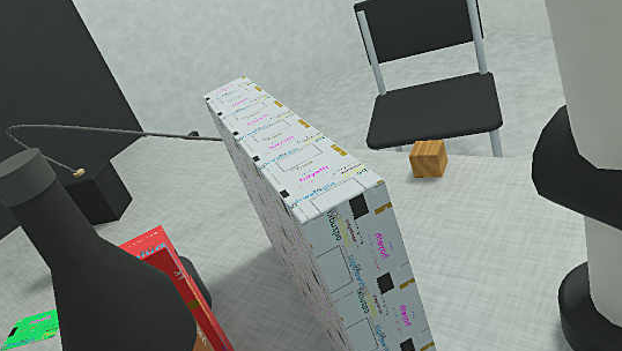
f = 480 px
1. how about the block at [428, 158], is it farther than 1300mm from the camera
nope
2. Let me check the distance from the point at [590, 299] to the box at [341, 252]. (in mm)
approximately 222mm
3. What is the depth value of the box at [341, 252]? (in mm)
approximately 274mm
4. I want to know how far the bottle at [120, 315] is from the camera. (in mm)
approximately 258mm
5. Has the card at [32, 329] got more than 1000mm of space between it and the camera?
nope
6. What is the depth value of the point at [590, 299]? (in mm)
approximately 386mm
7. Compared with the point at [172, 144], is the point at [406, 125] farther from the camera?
yep
